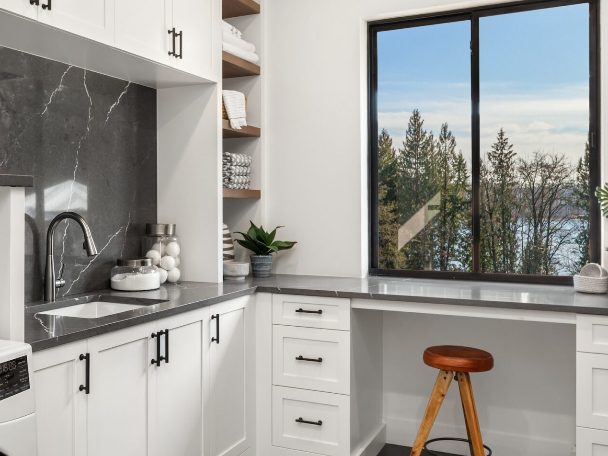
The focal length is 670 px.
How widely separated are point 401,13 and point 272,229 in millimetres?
1299

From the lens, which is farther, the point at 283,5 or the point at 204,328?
the point at 283,5

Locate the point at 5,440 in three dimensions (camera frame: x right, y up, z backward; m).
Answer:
(-0.63, -0.45, -1.36)

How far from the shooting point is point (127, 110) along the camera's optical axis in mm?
3092

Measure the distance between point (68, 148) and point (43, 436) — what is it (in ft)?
4.44

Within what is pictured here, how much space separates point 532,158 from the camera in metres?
3.37

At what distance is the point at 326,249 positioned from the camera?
359 cm

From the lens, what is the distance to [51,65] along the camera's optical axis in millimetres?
2619

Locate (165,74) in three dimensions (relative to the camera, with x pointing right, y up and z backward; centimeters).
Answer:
(-62, 69, -295)

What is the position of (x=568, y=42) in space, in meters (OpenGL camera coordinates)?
(1.21, 0.87, -3.33)

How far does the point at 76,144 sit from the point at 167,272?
728 mm

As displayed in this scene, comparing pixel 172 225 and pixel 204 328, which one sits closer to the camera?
pixel 204 328

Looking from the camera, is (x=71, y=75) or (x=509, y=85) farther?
(x=509, y=85)

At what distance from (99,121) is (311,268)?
1.37m

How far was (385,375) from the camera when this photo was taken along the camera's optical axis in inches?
139

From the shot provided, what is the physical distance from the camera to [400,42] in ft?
11.8

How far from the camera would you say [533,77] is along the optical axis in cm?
337

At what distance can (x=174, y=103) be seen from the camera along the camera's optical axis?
10.8 feet

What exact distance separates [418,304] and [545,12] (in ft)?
5.15

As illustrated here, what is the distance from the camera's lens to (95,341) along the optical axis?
6.41 feet

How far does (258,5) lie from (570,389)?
2.45m
